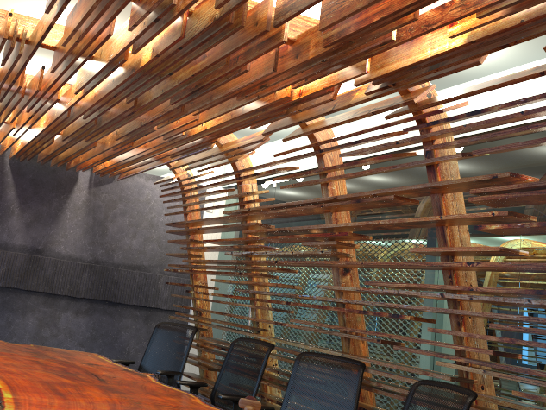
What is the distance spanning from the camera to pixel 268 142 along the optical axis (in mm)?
9897

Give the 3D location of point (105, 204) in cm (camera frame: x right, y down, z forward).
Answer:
(-230, -1, 1040)

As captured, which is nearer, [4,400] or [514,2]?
[514,2]

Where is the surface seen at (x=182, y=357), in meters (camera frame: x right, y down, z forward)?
(-0.87, 1.44, 7.49)

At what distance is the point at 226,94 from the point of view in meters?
5.35

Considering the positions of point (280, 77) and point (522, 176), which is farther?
point (280, 77)

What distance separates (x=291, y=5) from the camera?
12.3ft

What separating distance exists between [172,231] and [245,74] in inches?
173

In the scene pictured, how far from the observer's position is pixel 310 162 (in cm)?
878

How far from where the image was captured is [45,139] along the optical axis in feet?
26.7

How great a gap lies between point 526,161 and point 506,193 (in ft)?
5.94

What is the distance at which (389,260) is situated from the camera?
24.0 ft

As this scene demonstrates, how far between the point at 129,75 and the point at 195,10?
104 centimetres

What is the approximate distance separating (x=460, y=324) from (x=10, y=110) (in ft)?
14.1

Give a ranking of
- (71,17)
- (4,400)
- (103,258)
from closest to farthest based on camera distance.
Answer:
(4,400) → (71,17) → (103,258)

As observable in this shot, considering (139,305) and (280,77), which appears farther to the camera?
(139,305)

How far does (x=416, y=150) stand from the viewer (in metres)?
7.17

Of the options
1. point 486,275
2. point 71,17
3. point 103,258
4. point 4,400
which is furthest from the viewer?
point 103,258

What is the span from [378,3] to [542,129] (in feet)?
3.73

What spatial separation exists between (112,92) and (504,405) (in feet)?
11.4

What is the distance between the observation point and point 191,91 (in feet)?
17.8

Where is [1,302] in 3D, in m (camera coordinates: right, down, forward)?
(-3.48, 1.25, 9.72)

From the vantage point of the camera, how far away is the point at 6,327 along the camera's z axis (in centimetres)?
974
